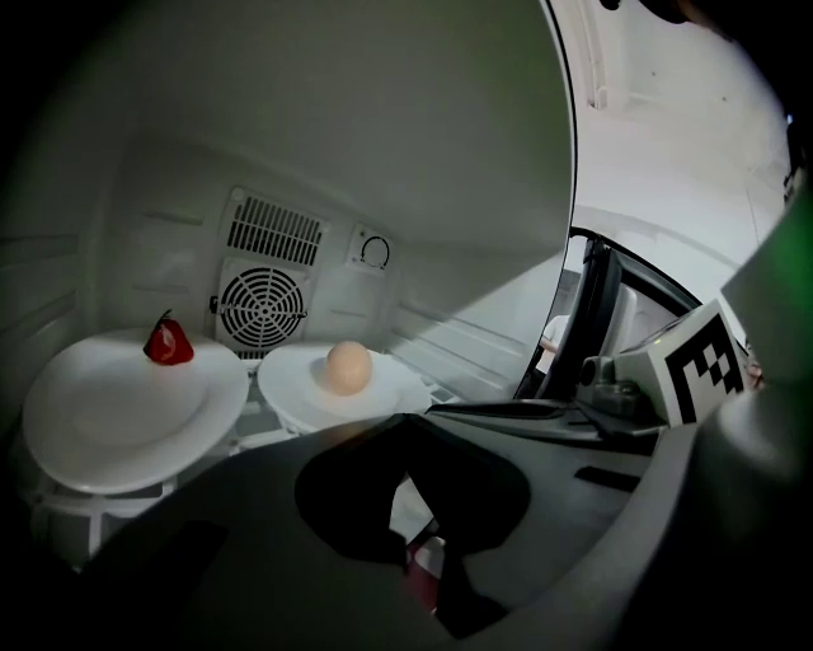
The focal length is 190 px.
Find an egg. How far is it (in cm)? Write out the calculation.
Position in the image: (348, 369)
Endpoints: (348, 341), (348, 394)
Span in the image = 394 − 341 = 53 px
Real span ≈ 4.3 cm
Depth = focal length × real span / span in the image = 190 × 4.3 / 53 = 15.4 cm
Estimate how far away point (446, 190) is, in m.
0.125
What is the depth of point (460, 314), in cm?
22.0
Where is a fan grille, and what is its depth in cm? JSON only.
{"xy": [261, 304], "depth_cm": 15.4}
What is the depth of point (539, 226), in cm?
12.9
